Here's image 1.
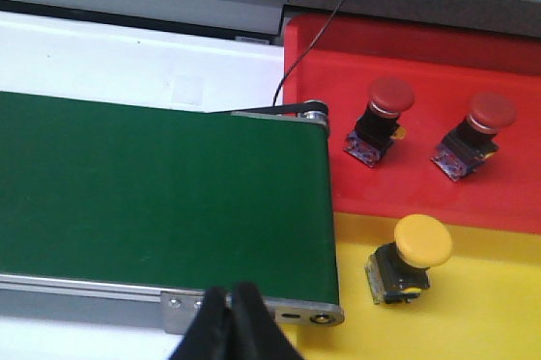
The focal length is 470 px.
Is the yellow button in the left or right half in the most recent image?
right

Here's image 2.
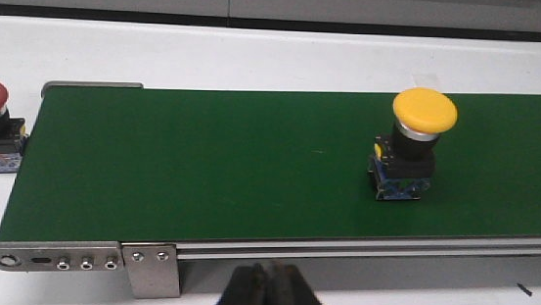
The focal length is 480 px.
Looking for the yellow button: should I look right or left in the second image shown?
right

